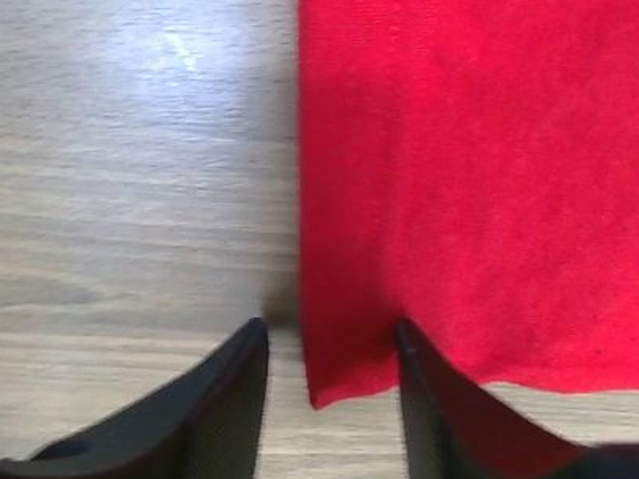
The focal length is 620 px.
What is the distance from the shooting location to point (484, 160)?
0.123 meters

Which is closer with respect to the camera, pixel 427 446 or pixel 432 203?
pixel 427 446

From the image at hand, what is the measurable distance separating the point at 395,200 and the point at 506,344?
49 mm

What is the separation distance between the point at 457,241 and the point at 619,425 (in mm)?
78

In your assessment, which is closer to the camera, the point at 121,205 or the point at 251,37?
the point at 251,37

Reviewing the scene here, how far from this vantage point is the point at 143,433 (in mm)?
81

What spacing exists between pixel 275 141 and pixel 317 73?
0.057ft

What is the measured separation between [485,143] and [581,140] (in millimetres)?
18

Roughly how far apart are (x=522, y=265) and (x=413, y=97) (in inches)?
1.85

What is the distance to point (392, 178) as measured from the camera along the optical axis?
0.127 m

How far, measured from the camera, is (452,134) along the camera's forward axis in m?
0.121

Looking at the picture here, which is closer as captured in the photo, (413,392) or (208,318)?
(413,392)

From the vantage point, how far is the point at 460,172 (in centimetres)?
12.5

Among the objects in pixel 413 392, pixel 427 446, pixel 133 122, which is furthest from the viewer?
pixel 133 122

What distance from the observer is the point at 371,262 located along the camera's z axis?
138mm

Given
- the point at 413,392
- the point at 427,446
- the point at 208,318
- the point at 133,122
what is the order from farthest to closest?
the point at 208,318 > the point at 133,122 > the point at 413,392 > the point at 427,446

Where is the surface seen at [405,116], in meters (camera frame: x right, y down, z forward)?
(0.017, -0.024, 0.119)

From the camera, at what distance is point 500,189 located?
127 mm

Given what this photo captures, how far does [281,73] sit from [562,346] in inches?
3.60

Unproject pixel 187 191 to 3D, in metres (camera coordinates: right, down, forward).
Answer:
(-0.028, -0.010, 0.135)

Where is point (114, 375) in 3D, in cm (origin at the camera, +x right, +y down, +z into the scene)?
(-5.5, 3.7, 17.0)

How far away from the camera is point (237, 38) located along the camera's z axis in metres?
0.116

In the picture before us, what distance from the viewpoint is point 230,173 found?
13.2 cm
